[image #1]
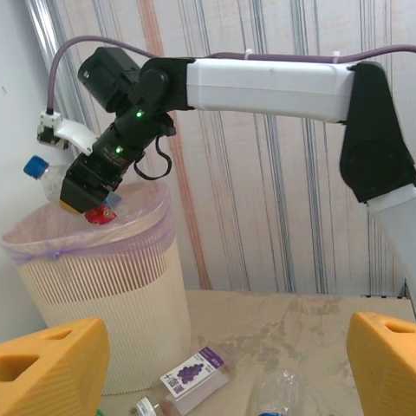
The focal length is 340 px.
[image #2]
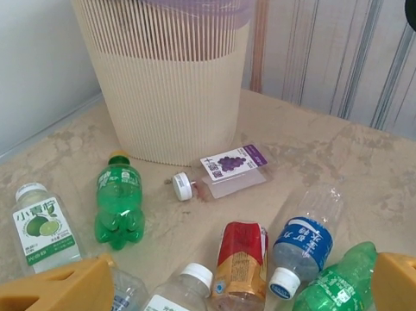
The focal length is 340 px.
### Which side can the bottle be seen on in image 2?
right

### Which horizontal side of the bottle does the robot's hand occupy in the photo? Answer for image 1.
left

